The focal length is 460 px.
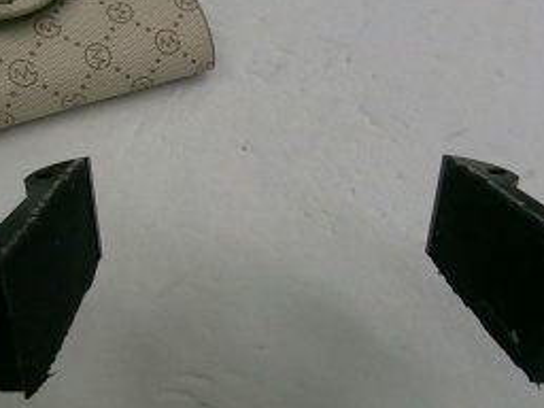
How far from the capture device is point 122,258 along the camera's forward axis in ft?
0.426

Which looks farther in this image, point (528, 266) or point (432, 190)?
point (432, 190)

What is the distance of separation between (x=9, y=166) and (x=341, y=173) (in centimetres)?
10.9

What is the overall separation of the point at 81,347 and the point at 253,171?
0.245ft

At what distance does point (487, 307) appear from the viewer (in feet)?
0.299

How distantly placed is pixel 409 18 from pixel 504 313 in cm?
16.1

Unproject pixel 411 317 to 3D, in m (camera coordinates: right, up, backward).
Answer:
(0.038, -0.031, -0.130)

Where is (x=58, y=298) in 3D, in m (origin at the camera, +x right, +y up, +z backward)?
(-0.038, -0.017, -0.079)

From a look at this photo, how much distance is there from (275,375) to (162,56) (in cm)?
10.9

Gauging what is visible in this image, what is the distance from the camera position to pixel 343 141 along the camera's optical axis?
164 mm

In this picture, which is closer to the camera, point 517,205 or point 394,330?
point 517,205

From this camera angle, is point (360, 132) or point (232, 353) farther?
point (360, 132)

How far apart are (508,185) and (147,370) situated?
9.1cm

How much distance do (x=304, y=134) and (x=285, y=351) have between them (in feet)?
0.252

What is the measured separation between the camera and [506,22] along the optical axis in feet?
0.704

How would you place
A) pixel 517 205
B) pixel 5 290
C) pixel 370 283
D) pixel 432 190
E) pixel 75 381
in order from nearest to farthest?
1. pixel 5 290
2. pixel 517 205
3. pixel 75 381
4. pixel 370 283
5. pixel 432 190

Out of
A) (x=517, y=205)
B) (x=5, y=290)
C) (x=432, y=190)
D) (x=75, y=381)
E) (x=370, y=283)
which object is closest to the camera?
(x=5, y=290)

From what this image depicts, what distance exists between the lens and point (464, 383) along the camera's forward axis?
121 millimetres

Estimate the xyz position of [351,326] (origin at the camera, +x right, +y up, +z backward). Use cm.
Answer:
(2.1, -3.3, -12.6)

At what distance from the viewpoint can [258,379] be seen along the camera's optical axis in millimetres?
115

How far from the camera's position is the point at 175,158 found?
0.152m

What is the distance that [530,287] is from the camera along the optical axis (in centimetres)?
8.1

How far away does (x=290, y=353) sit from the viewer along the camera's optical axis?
120 millimetres
